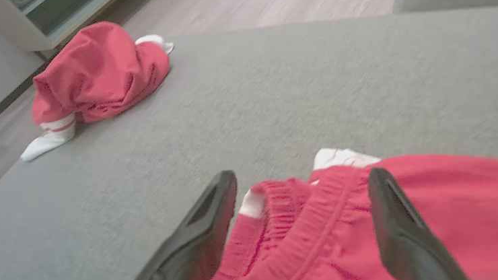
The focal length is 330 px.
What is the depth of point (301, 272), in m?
0.137
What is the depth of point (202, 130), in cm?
29.5
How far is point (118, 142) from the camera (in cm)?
34.4
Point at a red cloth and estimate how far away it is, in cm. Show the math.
Position in the image: (106, 71)
Opposite edges: (63, 49), (123, 110)
Size in pixels = sqrt((123 - 63)^2 + (110 - 49)^2) = 86 px
Physical size: about 9.1 cm
Depth = focal length * physical size / size in pixels = 330 * 9.1 / 86 = 34.9 cm
